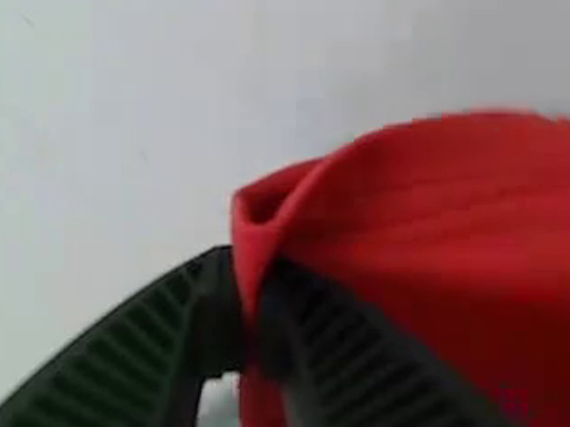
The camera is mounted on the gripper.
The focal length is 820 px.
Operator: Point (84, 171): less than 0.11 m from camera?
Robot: No
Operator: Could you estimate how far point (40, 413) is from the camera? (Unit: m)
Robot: 0.095
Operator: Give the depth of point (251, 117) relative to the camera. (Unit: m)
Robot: 0.277
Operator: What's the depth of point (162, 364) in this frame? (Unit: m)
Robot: 0.105
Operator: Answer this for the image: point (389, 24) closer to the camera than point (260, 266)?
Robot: No
